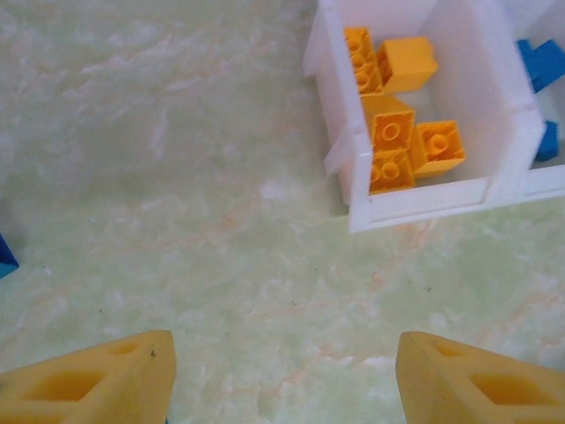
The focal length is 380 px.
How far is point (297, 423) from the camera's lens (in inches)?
10.43

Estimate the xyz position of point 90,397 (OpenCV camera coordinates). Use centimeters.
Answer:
(-3.1, 3.0, 6.1)

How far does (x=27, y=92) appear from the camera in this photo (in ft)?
0.970

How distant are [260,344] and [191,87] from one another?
8.28 inches

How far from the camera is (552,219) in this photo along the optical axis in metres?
0.325

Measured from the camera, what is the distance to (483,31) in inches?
10.42

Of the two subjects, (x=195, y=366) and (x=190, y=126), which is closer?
(x=195, y=366)

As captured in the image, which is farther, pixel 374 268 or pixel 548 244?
pixel 548 244

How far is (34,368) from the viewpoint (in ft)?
0.231

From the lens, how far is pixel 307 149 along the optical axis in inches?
12.31

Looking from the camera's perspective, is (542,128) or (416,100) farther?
(416,100)

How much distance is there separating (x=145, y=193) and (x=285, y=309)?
137 mm

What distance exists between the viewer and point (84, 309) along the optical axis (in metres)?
0.265

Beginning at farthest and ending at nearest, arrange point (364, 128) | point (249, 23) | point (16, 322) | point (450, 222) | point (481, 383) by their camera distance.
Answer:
1. point (249, 23)
2. point (450, 222)
3. point (16, 322)
4. point (364, 128)
5. point (481, 383)

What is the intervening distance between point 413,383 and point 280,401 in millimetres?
208

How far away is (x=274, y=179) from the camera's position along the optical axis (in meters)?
0.303

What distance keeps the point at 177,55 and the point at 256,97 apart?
0.250 ft

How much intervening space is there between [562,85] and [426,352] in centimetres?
37.4

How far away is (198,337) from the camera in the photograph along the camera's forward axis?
0.886 feet

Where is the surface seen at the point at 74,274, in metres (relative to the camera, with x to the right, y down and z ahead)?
(-0.148, 0.044, 0.270)

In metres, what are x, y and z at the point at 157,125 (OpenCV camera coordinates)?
(-0.099, -0.069, 0.302)

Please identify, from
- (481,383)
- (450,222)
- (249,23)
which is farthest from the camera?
(249,23)

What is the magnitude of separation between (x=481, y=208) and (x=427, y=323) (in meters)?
0.097
